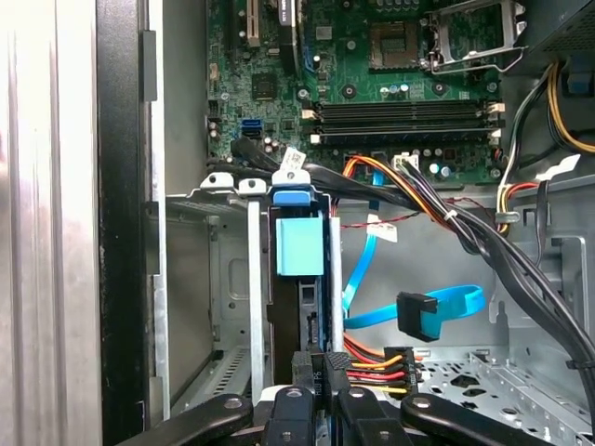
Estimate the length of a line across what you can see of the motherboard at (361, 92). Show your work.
Physical size ≈ 24.3 cm
Opposite edges: (208, 92), (499, 92)
Size in the image = 499 - 208 = 291 px
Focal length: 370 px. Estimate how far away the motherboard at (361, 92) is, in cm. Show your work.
Distance = focal length * physical size / size in the image = 370 * 24.3 / 291 = 30.9 cm
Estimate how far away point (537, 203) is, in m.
0.239
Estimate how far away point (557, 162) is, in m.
0.307
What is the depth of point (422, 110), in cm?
29.9
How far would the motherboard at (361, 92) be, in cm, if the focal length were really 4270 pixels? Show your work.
Distance = focal length * physical size / size in the image = 4270 * 24.3 / 291 = 356.6 cm
